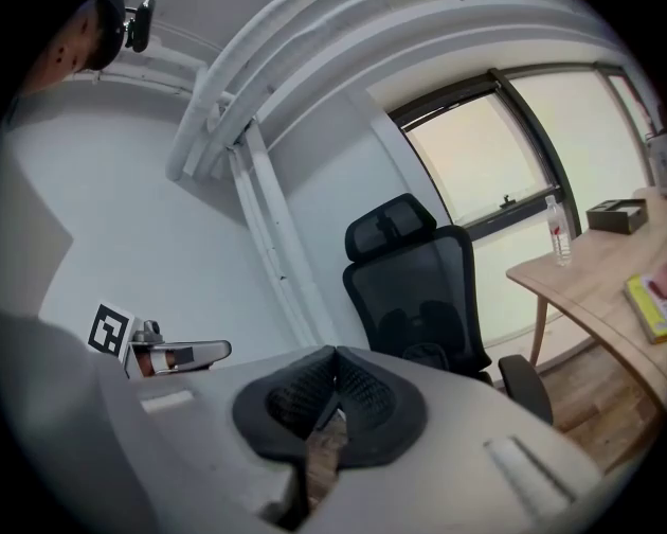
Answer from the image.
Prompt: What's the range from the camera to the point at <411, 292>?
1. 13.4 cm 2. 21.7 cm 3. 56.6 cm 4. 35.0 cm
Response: 3. 56.6 cm

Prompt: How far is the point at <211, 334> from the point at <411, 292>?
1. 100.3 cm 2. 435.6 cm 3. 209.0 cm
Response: 1. 100.3 cm

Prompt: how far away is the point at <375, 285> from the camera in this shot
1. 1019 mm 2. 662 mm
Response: 2. 662 mm

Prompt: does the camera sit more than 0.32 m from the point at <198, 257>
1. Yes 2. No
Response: 1. Yes

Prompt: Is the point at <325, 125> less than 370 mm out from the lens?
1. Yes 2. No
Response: 2. No

